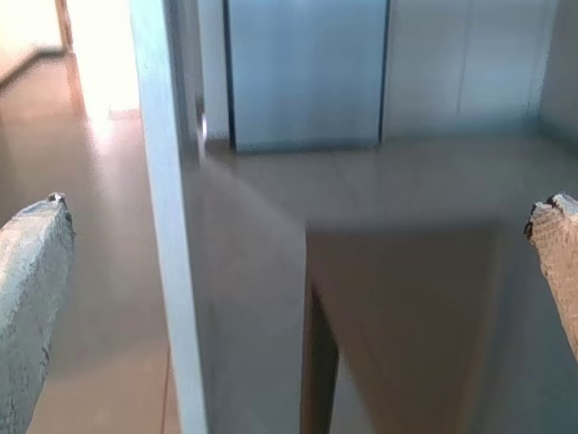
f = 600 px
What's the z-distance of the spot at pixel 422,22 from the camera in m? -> 2.41
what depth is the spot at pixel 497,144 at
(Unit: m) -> 2.50
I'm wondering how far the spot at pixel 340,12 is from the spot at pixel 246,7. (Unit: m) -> 0.35
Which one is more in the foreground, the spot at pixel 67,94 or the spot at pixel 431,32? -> spot at pixel 431,32
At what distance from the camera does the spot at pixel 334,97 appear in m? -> 2.40
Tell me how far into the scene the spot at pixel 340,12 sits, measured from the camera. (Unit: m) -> 2.27
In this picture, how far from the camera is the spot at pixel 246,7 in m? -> 2.21
